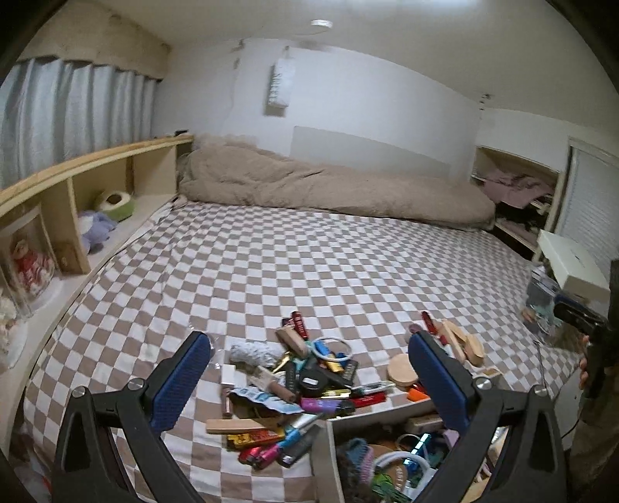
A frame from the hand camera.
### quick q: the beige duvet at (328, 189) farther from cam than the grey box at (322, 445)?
yes

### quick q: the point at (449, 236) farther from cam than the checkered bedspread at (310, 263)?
yes

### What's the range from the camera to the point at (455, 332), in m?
About 0.485 m from the camera.

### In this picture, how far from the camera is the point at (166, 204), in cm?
It's roughly 82.3 cm from the lens.

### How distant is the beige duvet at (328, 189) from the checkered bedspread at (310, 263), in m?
Straight line: 0.580 m.

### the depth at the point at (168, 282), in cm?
Somewhere near 50.7 cm.

